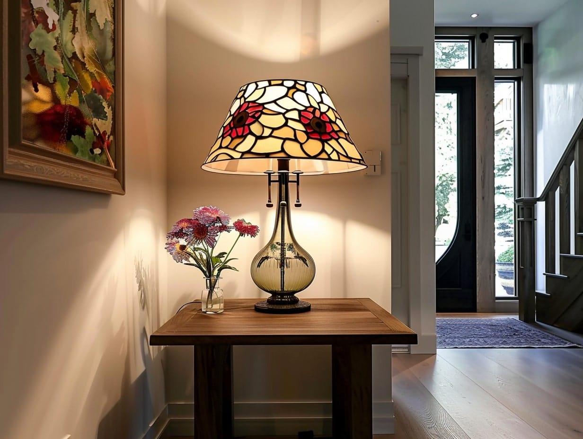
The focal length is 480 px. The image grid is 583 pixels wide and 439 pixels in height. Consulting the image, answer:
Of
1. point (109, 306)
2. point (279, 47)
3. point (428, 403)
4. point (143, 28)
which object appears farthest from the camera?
point (428, 403)

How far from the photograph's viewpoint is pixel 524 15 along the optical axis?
477cm

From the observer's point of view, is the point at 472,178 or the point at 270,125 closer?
the point at 270,125

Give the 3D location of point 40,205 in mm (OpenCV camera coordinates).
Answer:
(-493, -28, 942)

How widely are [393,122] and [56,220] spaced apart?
2.64m

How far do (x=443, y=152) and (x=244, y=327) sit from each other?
13.4ft

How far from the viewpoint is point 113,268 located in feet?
4.43

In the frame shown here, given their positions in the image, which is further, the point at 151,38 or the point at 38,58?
the point at 151,38

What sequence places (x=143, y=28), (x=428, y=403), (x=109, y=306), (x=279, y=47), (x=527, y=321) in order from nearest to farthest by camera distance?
(x=109, y=306), (x=143, y=28), (x=279, y=47), (x=428, y=403), (x=527, y=321)

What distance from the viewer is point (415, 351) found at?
323cm

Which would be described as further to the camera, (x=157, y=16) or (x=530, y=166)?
(x=530, y=166)

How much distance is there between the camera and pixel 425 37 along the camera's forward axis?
335 centimetres

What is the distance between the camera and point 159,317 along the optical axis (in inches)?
71.5

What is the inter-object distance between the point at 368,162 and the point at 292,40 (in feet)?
1.87

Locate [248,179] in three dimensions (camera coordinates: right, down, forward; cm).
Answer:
(-17, -16, 190)

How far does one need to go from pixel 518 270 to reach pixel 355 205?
2983mm

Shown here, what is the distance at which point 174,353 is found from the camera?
1.91 metres

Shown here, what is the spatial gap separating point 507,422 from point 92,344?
173cm

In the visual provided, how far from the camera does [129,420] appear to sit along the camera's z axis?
148cm

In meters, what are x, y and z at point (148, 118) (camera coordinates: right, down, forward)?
(-0.50, -0.35, 1.66)

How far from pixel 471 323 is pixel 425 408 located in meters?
2.22

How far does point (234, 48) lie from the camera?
1.90 metres

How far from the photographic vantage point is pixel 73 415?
1.10 metres
